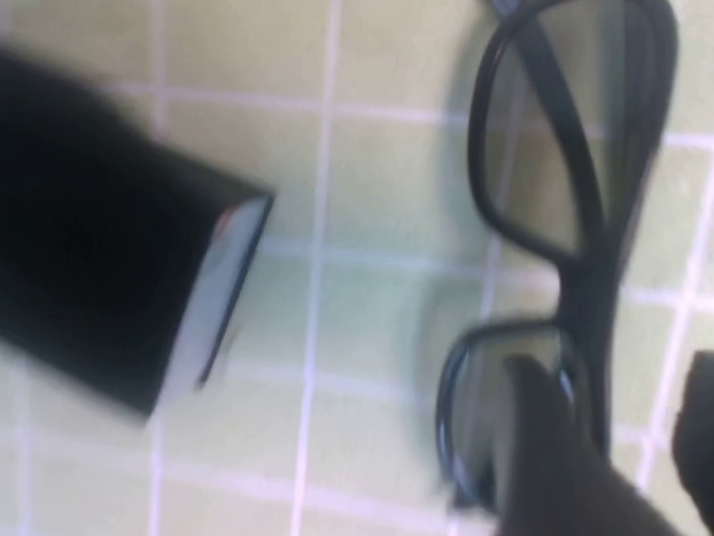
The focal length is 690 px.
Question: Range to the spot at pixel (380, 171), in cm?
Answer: 18.9 centimeters or so.

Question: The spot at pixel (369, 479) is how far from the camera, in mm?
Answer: 212 millimeters from the camera.

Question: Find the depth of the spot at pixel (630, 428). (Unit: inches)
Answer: Maybe 7.6 inches.

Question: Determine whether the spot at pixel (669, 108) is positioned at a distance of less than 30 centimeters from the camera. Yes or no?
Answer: yes

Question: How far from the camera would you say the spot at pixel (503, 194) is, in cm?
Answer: 18.4 centimeters or so.

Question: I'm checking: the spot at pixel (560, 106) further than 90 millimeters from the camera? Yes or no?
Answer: yes

